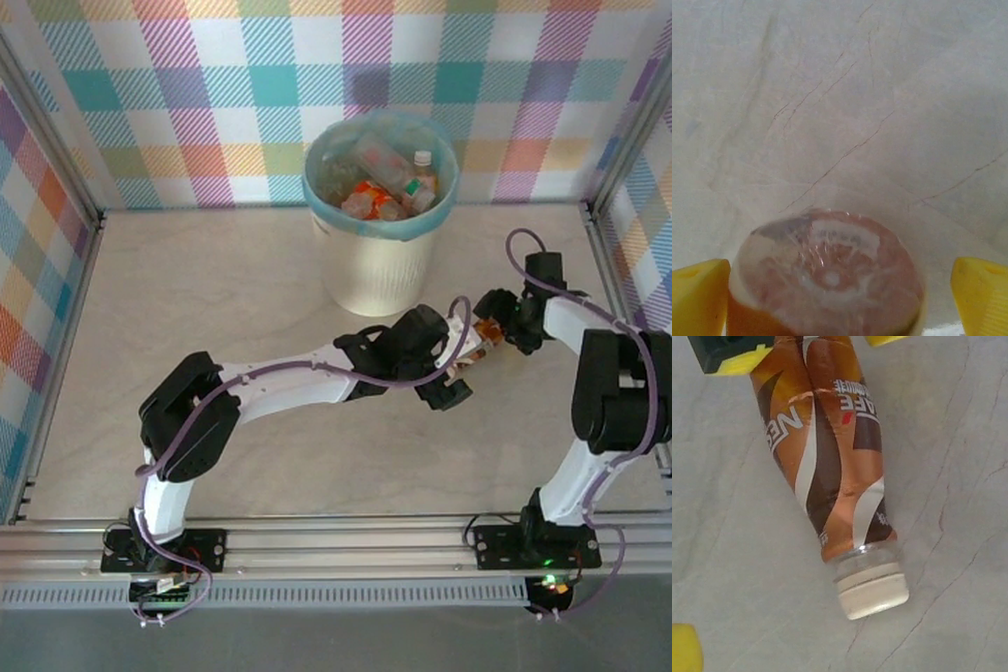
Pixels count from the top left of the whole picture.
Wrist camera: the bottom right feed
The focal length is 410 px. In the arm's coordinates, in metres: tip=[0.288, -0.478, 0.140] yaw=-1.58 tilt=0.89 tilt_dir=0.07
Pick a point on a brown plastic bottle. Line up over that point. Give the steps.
Brown plastic bottle: pixel (825, 451)
Where the gripper would land: (921, 663)
Error right in the picture ~ -0.039 m
Error up in the picture ~ 0.089 m
Picture right, in the arm's axes = (cos(yaw), sin(yaw)) = (cos(-1.58), sin(-1.58)) = (-0.009, -1.000)
Picture up, in the arm's axes = (-sin(yaw), cos(yaw)) = (1.000, -0.009)
Move = error right * picture right + error up * picture up = -0.039 * (-0.009, -1.000) + 0.089 * (1.000, -0.009) = (0.089, 0.038) m
Target = tip + move = (0.288, -0.478) + (0.089, 0.038) = (0.377, -0.440) m
Distance to move = sqrt(0.089**2 + 0.038**2) = 0.097 m
Lined up to begin with (within 0.02 m)? 0.097 >= 0.02, so no
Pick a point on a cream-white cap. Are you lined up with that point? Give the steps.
Cream-white cap: pixel (872, 593)
Where the gripper would land: (921, 663)
Error right in the picture ~ -0.020 m
Error up in the picture ~ 0.029 m
Picture right, in the arm's axes = (cos(yaw), sin(yaw)) = (cos(-1.58), sin(-1.58)) = (-0.009, -1.000)
Picture up, in the arm's axes = (-sin(yaw), cos(yaw)) = (1.000, -0.009)
Move = error right * picture right + error up * picture up = -0.020 * (-0.009, -1.000) + 0.029 * (1.000, -0.009) = (0.029, 0.020) m
Target = tip + move = (0.288, -0.478) + (0.029, 0.020) = (0.317, -0.458) m
Distance to move = sqrt(0.029**2 + 0.020**2) = 0.035 m
Lined up (within 0.02 m)? 0.035 >= 0.02, so no
